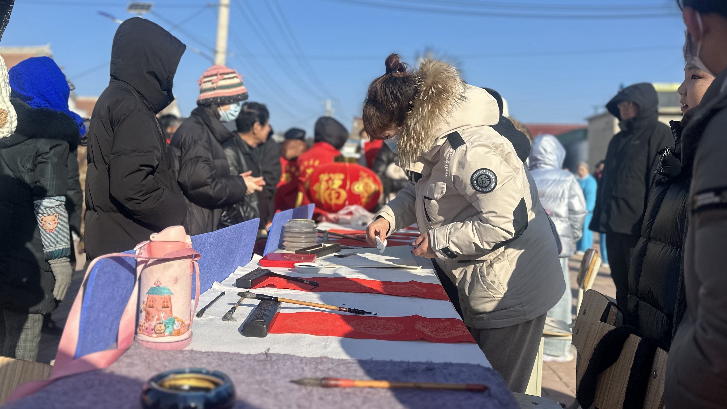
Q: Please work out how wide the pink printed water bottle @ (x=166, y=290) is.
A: approximately 3.6 in
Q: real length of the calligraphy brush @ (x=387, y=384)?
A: approximately 10.6 in
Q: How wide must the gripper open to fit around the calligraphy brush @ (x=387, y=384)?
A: approximately 0.4 in
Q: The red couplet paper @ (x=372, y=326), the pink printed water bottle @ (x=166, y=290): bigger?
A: the red couplet paper
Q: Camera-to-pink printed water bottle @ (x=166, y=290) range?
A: approximately 44.4 in
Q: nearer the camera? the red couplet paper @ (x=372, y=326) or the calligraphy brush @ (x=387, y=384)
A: the calligraphy brush
